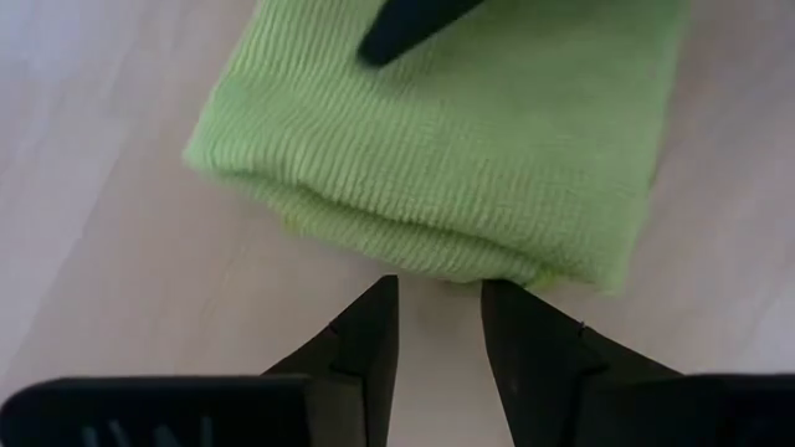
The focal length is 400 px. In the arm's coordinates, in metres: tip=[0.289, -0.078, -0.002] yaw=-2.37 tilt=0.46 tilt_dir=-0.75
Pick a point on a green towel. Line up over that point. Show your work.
Green towel: at (460, 162)
Where the gripper would land: (436, 295)
Offset right in the image ≈ 0.005 m
Offset up in the image ≈ 0.034 m
Image right, in the arm's axes = (cos(yaw), sin(yaw)) = (cos(-2.37), sin(-2.37)) = (-0.717, -0.697)
Image up, in the arm's axes = (-sin(yaw), cos(yaw)) = (0.697, -0.717)
Move = offset right × image right + offset up × image up = 0.005 × (-0.717, -0.697) + 0.034 × (0.697, -0.717) = (0.020, -0.028) m
Goal = tip + move = (0.289, -0.078) + (0.020, -0.028) = (0.309, -0.106) m
Distance to move = √(0.020² + (-0.028)²) = 0.034 m
Lined up to begin with (within 0.02 m)? 0.034 ≥ 0.02, so no
